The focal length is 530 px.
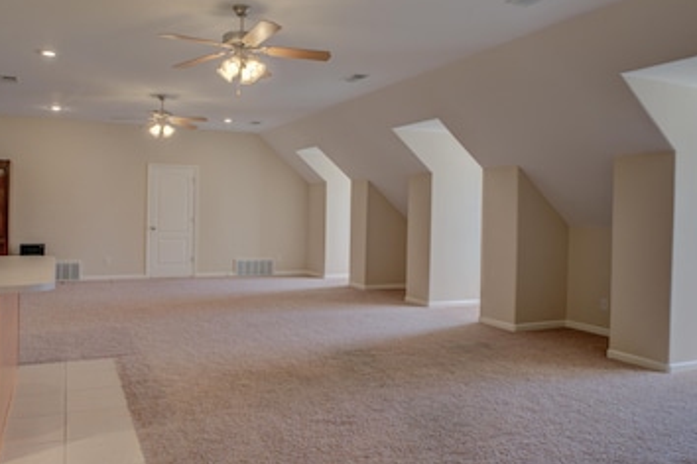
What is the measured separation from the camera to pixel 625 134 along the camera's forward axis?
195 inches

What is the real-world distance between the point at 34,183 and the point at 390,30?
22.1 ft

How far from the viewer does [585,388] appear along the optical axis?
4.47 meters

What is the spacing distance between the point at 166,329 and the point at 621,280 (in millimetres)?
4425

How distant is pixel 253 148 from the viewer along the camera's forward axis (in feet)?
32.4

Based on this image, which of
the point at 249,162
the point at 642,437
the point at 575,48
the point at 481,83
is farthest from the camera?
the point at 249,162

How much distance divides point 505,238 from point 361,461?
13.5 feet

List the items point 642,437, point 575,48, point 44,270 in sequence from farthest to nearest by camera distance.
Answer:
1. point 575,48
2. point 642,437
3. point 44,270

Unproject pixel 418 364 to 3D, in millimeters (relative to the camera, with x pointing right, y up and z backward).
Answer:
(550, -1130, -4801)

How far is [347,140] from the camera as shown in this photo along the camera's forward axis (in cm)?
789

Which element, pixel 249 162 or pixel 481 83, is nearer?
pixel 481 83

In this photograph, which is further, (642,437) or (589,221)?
(589,221)

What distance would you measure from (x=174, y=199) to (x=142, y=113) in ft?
6.71

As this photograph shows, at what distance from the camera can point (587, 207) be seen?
20.5 feet

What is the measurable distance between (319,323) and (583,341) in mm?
2735

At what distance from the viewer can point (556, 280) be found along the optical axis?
6.70 metres

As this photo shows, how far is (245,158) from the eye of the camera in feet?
32.2

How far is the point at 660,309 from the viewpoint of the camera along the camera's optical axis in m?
5.06

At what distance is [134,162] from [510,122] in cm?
623

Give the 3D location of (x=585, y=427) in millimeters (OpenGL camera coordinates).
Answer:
(1414, -1199, -3655)

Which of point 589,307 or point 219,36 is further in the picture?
point 589,307

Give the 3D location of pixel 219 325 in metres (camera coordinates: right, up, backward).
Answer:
(-1.47, -1.04, -5.84)

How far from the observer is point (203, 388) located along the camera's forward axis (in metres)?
3.83
